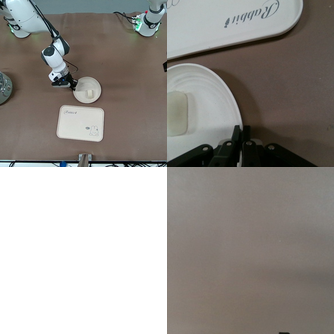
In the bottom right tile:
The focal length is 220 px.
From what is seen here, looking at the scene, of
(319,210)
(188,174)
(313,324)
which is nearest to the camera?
(188,174)

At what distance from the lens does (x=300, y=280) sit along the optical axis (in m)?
0.567

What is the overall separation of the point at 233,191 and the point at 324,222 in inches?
8.89

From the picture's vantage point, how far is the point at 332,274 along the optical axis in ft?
1.870

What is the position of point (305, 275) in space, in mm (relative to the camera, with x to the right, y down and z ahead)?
(134, 62, 565)

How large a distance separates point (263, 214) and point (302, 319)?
0.960 ft

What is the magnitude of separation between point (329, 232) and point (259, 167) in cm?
22.3

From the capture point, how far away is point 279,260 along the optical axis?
1.817 ft

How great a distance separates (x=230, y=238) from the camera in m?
0.536

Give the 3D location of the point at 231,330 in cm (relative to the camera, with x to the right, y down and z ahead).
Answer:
(-5.0, 21.4, 58.1)

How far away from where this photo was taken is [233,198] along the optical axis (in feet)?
1.702

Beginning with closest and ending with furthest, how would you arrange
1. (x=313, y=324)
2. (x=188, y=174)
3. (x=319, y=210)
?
(x=188, y=174)
(x=319, y=210)
(x=313, y=324)

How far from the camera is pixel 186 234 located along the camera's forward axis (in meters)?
0.527

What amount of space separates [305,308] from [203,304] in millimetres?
262

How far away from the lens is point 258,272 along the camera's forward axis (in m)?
0.556

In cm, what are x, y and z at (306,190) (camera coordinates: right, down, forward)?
(12.5, -13.5, 52.7)

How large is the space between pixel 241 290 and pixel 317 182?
311mm

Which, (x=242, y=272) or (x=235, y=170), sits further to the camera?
(x=242, y=272)

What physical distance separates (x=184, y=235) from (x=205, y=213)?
7.5 centimetres

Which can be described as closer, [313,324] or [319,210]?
[319,210]

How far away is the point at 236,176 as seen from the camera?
1.675ft

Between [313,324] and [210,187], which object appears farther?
[313,324]

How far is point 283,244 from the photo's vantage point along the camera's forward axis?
547mm
